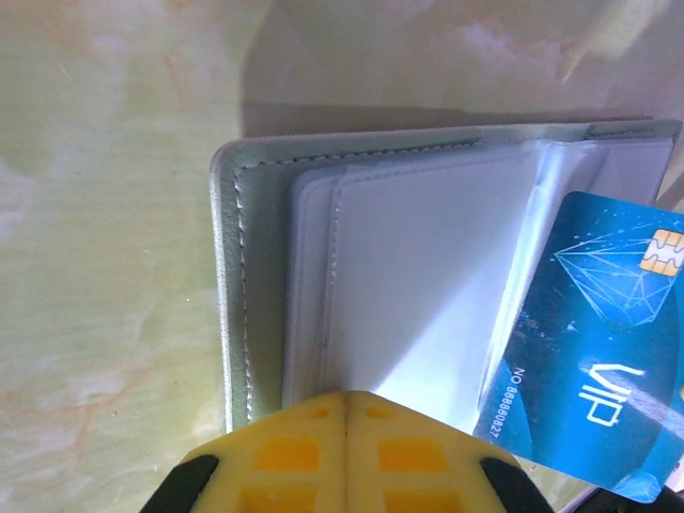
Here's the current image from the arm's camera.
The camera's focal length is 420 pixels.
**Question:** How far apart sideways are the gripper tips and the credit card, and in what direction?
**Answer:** 2.8 in right

